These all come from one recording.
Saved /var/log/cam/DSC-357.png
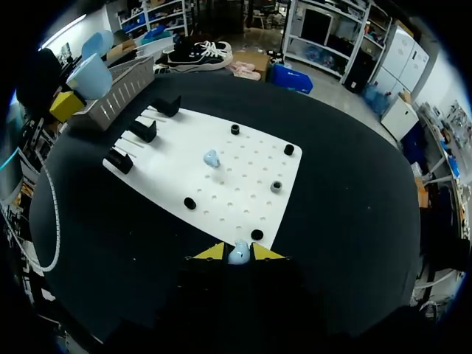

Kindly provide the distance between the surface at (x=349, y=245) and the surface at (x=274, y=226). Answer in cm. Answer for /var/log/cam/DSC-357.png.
11.6 cm
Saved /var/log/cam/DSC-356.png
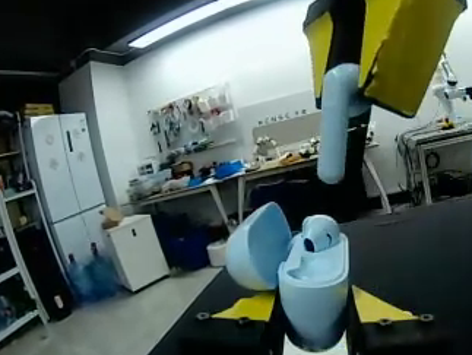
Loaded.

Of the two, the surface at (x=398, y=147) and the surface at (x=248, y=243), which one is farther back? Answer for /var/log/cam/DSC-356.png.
the surface at (x=398, y=147)
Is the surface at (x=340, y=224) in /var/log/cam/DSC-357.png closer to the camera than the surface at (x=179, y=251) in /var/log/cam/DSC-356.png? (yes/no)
yes
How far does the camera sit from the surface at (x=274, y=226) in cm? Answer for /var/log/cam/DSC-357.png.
16.6 cm
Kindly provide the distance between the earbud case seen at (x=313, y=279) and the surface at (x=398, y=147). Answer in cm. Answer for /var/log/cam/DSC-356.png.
295.8 cm
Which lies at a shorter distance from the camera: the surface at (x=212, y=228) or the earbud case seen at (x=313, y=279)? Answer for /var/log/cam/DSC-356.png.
the earbud case seen at (x=313, y=279)
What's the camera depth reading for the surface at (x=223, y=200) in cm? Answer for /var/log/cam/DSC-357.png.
17.7 cm
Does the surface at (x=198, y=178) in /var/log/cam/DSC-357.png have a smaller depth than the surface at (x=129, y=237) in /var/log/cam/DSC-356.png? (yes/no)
yes
